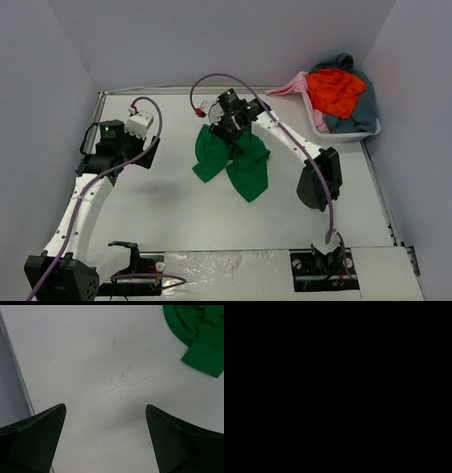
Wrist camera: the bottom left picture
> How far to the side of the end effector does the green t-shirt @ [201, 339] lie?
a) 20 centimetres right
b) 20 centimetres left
a
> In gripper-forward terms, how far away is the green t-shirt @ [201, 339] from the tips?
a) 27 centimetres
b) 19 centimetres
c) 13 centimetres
b
